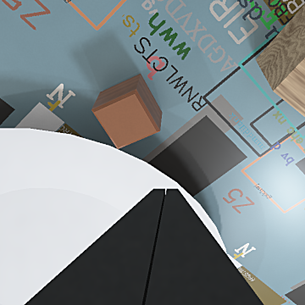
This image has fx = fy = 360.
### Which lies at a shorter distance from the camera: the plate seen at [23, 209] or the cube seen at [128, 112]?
the cube

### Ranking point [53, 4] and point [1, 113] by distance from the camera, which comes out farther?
point [1, 113]

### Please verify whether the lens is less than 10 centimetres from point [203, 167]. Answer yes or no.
no

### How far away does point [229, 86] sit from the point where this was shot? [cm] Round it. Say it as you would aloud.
nineteen centimetres

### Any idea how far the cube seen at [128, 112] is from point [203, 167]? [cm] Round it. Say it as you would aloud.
seven centimetres

